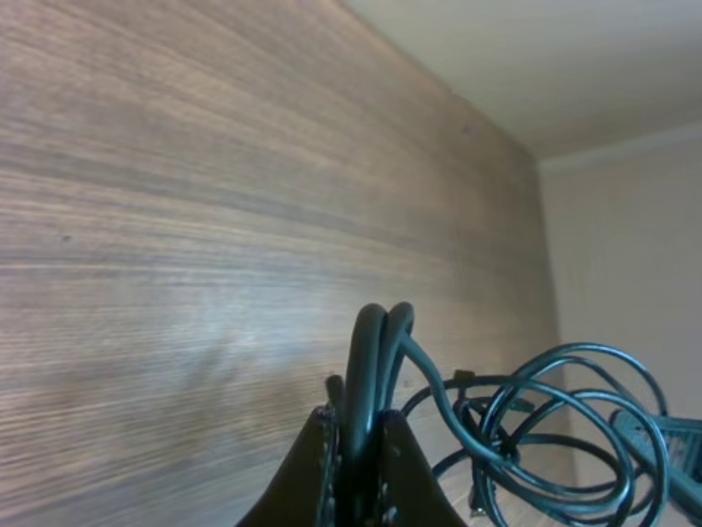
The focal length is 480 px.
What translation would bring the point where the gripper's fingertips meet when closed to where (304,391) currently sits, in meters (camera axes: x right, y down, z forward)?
(-0.034, 0.060, 0.255)

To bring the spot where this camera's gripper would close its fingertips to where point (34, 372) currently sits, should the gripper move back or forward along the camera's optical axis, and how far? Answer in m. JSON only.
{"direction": "forward", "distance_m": 0.123}

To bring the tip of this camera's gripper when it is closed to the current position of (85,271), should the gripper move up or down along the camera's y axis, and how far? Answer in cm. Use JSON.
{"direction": "up", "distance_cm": 3.0}

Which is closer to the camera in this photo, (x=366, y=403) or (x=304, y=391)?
(x=366, y=403)

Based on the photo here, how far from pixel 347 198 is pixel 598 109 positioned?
21.35 inches

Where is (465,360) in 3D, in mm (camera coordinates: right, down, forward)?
(138, 116, 565)

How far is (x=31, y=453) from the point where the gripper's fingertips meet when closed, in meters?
0.192

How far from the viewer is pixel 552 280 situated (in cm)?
91.4

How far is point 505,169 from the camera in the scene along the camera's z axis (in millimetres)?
785

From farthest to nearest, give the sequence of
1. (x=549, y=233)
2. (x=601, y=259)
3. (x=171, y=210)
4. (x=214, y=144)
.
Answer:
1. (x=549, y=233)
2. (x=601, y=259)
3. (x=214, y=144)
4. (x=171, y=210)

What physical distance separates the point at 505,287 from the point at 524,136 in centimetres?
29.5

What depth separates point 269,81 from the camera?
370 mm

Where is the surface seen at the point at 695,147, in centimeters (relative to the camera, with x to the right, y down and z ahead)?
(59.7, -20.2, 80.4)

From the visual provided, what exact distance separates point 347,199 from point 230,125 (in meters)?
0.132

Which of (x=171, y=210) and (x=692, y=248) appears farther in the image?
(x=692, y=248)

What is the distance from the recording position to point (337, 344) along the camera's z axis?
0.387 meters

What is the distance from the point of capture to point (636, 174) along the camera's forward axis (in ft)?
2.796

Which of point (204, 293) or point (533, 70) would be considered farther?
point (533, 70)

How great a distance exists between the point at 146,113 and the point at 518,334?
613 millimetres

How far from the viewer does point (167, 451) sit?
262 millimetres

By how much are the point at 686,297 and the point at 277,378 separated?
2.535ft

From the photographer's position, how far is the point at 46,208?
0.761 ft

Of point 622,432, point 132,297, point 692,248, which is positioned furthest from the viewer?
point 692,248

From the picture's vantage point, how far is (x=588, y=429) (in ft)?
2.818

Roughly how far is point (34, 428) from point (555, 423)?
794 mm

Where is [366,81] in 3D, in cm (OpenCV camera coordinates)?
(1.6, -18.5, 48.2)

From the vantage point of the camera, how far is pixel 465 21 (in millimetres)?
517
